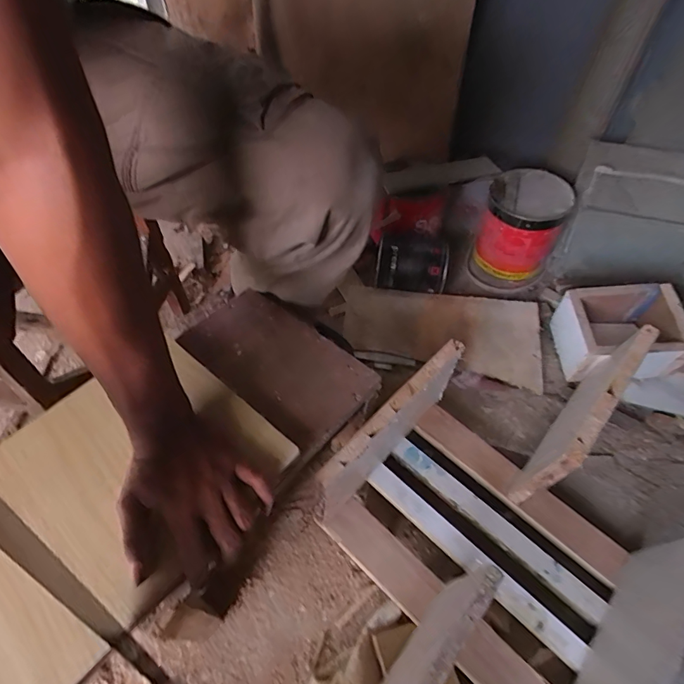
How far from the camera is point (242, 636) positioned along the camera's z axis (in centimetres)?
52.0

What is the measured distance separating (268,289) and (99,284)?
12.22 inches

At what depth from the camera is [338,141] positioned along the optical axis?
0.319 m

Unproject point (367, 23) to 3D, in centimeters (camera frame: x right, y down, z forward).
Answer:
(4.3, -55.3, 75.4)

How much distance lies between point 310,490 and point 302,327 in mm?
248

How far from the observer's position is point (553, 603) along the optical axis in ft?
1.710

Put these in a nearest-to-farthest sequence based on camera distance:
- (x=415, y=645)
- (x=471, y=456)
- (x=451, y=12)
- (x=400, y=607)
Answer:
1. (x=415, y=645)
2. (x=400, y=607)
3. (x=471, y=456)
4. (x=451, y=12)

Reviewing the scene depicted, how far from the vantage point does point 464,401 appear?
28.12 inches

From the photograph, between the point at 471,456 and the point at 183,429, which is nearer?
the point at 183,429

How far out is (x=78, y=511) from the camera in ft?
1.240

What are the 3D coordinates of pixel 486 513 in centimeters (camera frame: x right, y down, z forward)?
(19.1, 22.8, 57.5)

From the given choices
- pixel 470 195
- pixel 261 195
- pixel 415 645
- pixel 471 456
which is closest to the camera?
pixel 261 195

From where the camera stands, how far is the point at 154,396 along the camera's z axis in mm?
362

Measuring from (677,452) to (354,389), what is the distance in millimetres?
549

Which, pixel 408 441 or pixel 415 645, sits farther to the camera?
pixel 408 441

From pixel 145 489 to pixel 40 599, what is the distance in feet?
0.350

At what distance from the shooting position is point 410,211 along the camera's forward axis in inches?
32.75

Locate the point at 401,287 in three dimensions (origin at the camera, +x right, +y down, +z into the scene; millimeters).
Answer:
(114, -105, 832)

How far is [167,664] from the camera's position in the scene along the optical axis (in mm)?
496

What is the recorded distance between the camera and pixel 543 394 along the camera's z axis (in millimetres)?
720

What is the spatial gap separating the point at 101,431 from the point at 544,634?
1.762ft

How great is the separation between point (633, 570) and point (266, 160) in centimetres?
61.9

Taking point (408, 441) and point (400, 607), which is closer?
point (400, 607)
